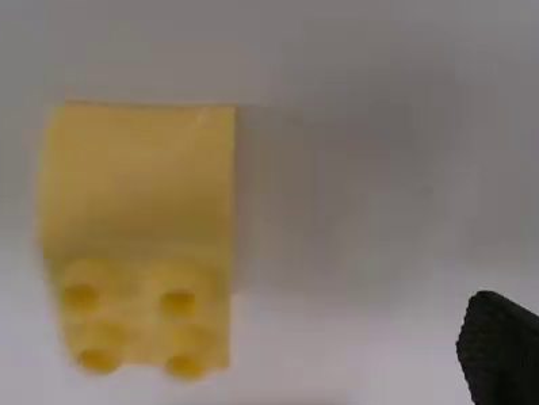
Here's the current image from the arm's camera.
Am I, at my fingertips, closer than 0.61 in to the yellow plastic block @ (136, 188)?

no

